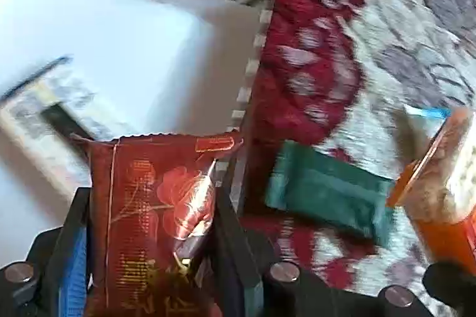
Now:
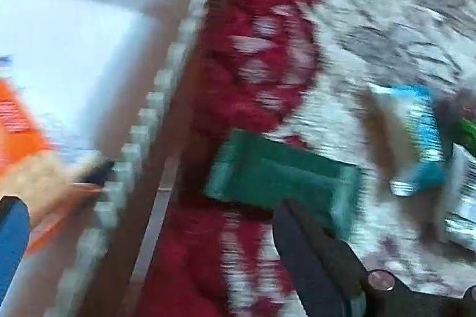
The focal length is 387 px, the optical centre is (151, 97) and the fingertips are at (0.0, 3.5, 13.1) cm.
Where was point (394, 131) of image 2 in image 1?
[423, 149]
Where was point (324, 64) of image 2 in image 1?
[365, 82]
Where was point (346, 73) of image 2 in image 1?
[383, 92]
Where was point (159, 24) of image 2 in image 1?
[219, 32]
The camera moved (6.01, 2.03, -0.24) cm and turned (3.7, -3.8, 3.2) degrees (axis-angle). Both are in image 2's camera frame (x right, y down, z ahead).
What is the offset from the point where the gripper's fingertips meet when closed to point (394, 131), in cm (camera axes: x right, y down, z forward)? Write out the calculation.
Same point in image 1: (423, 149)
Lens distortion: too large to triangulate
Estimated depth ≈ 22.6 cm
Right of the camera ≈ 16.6 cm
Down from the camera ≈ 2.3 cm
Offset = (right, down, depth) - fingertips = (16.6, 2.3, 22.6) - (0.0, 3.5, 13.1) = (16.6, -1.2, 9.5) cm
Between the fingers? no
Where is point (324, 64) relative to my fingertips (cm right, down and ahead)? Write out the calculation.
Same point in image 1: (365, 82)
Lens distortion: too large to triangulate
Estimated depth ≈ 26.7 cm
Right of the camera ≈ 12.9 cm
Down from the camera ≈ -2.5 cm
Offset = (right, down, depth) - fingertips = (12.9, -2.5, 26.7) - (0.0, 3.5, 13.1) = (12.9, -6.0, 13.6) cm
Between the fingers? no
